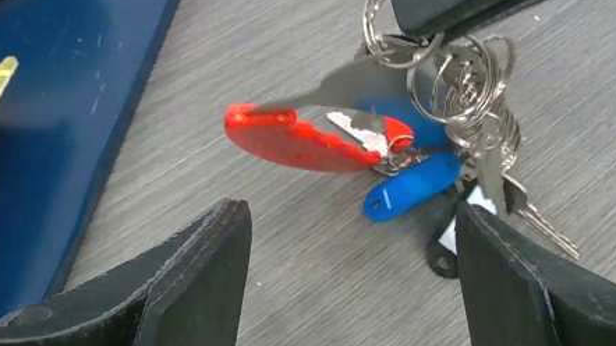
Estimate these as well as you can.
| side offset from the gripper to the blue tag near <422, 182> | right: 1.1in |
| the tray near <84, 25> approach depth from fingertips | 7.5in |
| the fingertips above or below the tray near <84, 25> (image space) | below |
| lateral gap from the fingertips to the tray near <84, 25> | left: 6.6in |
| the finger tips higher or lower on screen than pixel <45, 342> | higher |
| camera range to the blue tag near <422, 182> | 9.0in |
